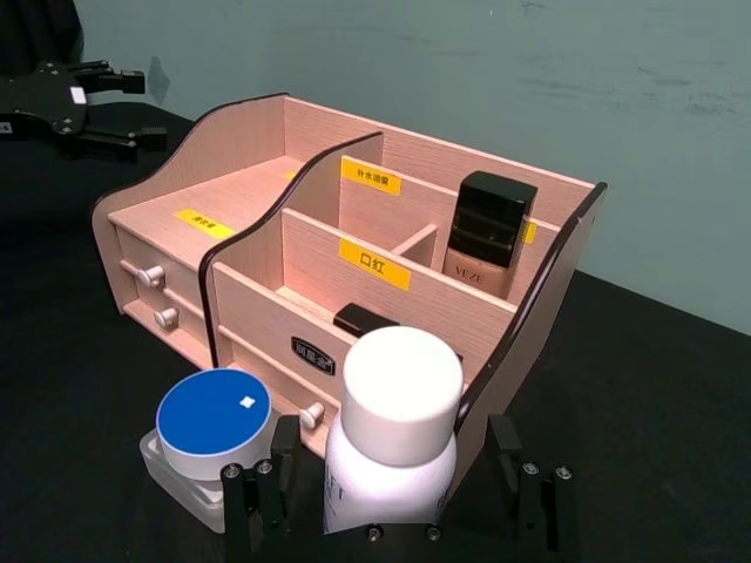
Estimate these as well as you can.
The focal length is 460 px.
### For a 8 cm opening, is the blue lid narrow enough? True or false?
True.

